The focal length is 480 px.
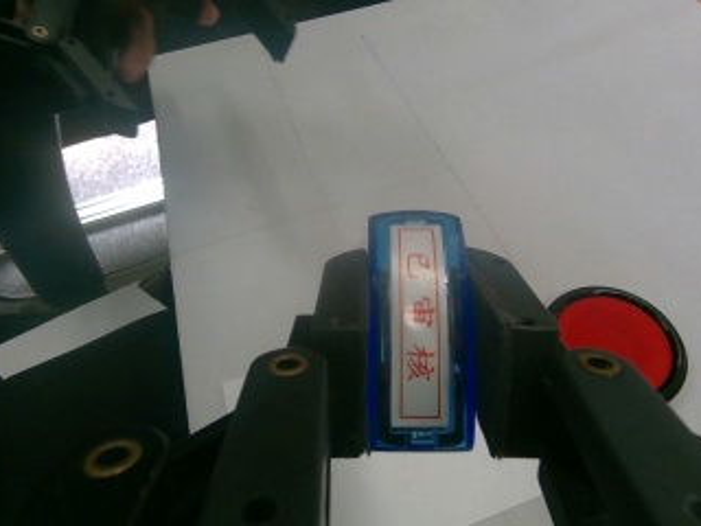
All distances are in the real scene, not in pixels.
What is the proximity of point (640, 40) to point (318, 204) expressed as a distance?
1.044 ft

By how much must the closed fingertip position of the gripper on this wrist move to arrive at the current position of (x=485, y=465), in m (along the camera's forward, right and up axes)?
(0.107, 0.049, -0.088)

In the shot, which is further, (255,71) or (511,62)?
(255,71)

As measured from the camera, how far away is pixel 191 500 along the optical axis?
63 millimetres

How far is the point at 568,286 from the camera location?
0.879 ft

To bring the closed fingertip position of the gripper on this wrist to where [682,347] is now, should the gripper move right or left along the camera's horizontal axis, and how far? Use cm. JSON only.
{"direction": "right", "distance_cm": 14.9}

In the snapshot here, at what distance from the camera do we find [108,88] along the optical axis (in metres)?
0.206

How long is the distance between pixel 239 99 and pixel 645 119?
0.321m

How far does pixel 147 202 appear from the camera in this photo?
1.408 meters

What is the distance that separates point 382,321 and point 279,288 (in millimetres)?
213

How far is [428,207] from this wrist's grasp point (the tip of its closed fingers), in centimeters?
21.1

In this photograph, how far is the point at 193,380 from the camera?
263 mm

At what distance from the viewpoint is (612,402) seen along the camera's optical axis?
6.1 cm

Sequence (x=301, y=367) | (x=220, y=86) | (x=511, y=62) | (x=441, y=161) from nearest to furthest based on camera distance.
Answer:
(x=301, y=367), (x=441, y=161), (x=511, y=62), (x=220, y=86)

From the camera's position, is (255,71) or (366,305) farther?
(255,71)

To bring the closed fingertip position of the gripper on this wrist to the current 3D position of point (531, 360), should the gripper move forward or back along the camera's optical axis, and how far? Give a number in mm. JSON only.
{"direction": "back", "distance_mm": 39}

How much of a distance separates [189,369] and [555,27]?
415 millimetres

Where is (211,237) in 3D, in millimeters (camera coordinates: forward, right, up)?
(323, -93, 17)

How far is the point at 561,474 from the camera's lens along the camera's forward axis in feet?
0.229

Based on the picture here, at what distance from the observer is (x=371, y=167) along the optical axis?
344mm

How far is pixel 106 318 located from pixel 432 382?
0.316 meters

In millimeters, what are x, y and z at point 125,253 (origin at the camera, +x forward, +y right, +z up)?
(1311, -606, 27)

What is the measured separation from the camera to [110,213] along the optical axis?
1405 millimetres

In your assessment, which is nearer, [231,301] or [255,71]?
[231,301]

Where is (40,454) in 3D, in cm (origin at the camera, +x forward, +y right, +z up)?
(25.6, -16.3, -10.1)

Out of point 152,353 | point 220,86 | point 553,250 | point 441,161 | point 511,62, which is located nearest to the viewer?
point 553,250
